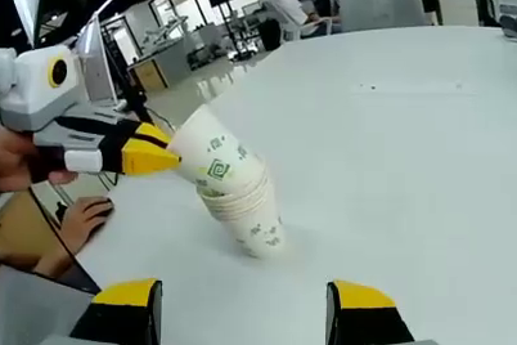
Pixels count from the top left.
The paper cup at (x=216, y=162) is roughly 5.4cm across.
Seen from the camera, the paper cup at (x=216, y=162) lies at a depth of 23.3cm.
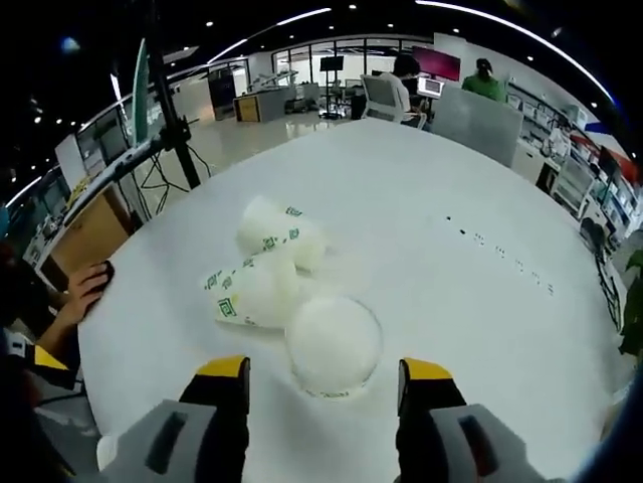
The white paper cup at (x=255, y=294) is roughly 5.7cm across.
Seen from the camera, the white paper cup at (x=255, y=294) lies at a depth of 15.7cm.
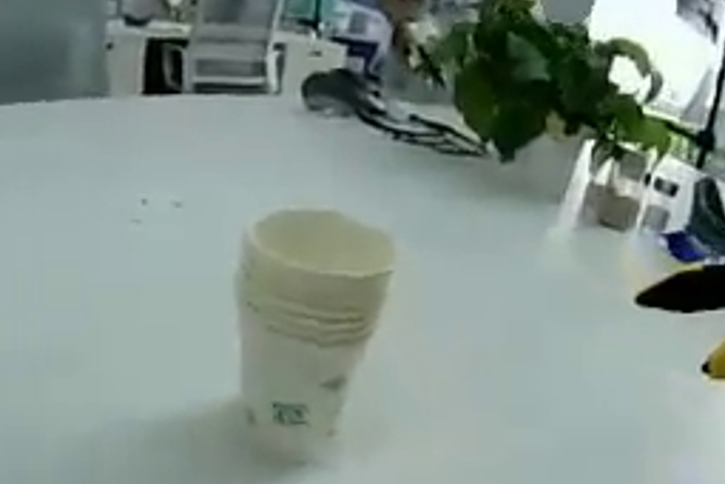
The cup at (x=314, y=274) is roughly 5.8cm across.
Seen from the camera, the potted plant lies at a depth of 72.3cm.
